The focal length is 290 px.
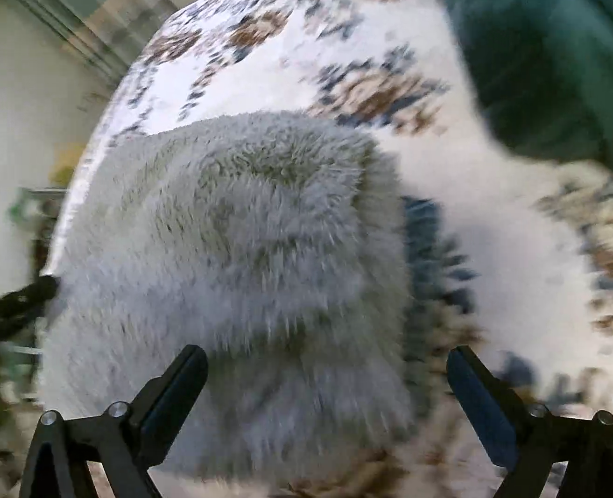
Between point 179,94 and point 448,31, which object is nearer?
point 448,31

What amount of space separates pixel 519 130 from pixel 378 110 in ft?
0.712

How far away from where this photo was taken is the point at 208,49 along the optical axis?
2.430 ft

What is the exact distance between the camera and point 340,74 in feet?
1.492

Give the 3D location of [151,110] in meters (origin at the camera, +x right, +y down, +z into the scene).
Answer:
(-0.490, -0.436, 0.727)

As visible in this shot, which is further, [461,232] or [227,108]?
[227,108]

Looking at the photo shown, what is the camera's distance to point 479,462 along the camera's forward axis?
22.7cm

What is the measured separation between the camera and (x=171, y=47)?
0.899 m

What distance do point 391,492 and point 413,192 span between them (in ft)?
1.293

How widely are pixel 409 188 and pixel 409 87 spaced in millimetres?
200

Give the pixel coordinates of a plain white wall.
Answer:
[15, 102]

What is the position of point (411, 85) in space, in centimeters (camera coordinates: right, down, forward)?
(16.7, -27.3, 39.5)

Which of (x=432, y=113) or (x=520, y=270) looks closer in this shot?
(x=520, y=270)

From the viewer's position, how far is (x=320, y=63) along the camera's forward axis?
0.482 m

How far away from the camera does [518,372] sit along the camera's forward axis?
24.2cm

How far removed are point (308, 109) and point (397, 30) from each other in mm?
283

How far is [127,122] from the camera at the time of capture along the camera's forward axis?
77.3cm

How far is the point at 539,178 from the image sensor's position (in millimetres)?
290
